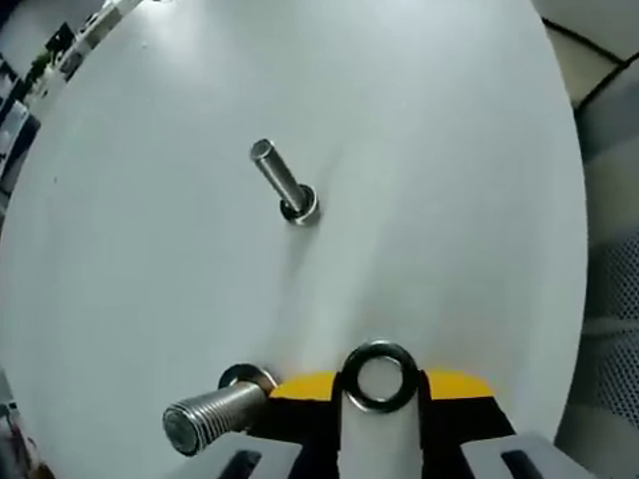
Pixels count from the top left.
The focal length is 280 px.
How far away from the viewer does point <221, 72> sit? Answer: Roughly 22.8 cm
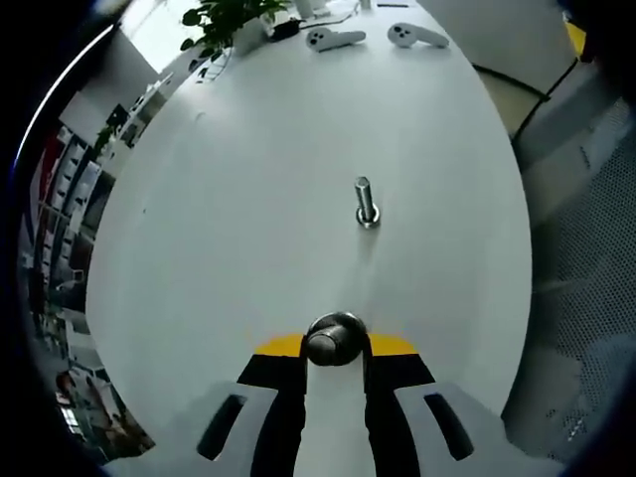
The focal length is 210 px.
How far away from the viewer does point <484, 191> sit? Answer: Roughly 17.0 cm
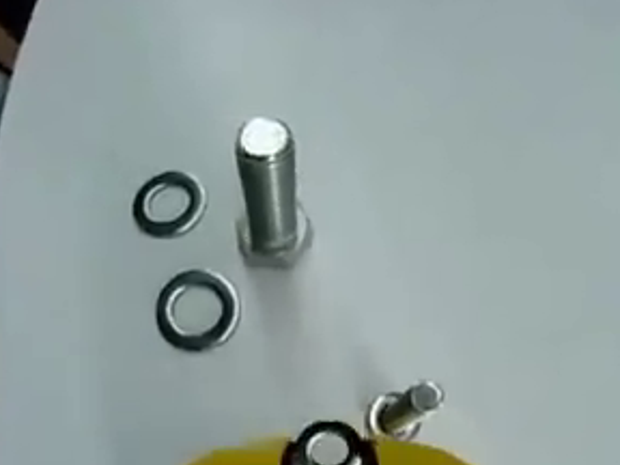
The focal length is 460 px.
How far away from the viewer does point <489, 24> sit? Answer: Roughly 29.7 cm
